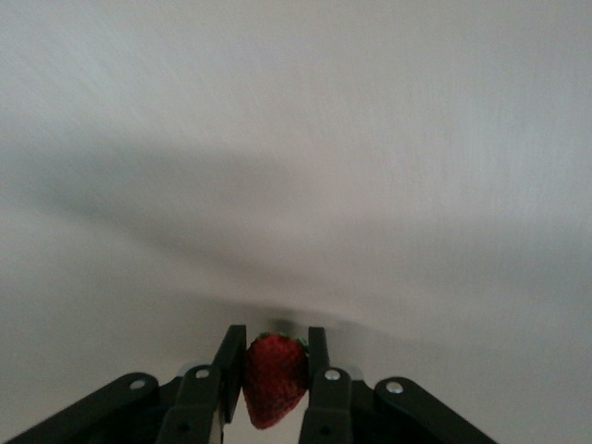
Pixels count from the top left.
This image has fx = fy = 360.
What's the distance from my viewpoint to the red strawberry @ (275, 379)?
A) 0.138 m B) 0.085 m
A
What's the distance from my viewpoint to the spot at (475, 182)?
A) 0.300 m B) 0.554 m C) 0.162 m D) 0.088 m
C
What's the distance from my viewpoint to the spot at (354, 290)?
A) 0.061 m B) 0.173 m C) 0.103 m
B
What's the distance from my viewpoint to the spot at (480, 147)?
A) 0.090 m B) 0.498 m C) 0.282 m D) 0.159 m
D
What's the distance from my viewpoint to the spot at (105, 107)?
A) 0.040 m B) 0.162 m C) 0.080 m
B
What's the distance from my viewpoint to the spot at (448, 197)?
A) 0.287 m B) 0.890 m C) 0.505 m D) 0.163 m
D
